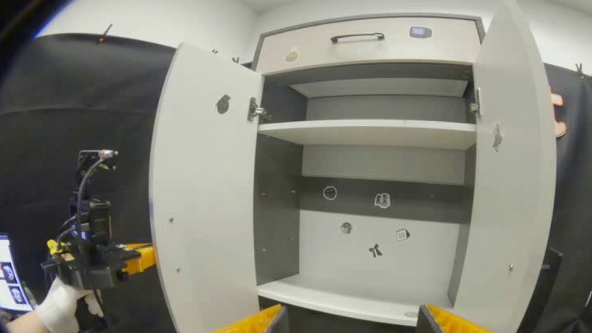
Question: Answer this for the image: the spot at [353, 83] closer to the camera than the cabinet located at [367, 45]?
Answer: No.

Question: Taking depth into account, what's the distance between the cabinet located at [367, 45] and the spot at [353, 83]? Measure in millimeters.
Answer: ~172mm.

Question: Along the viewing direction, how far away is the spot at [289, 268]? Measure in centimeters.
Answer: ~79.8cm.

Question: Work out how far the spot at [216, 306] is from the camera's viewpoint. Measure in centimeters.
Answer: ~47.6cm.

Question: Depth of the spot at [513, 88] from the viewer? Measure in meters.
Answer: ~0.195m.

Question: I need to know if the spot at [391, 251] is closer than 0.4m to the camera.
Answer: No.

